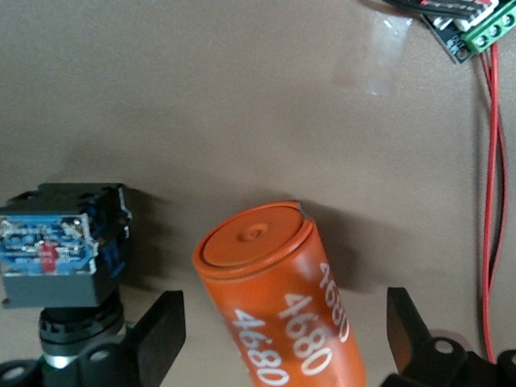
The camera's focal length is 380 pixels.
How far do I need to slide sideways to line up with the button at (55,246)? It's 8.0 cm left.
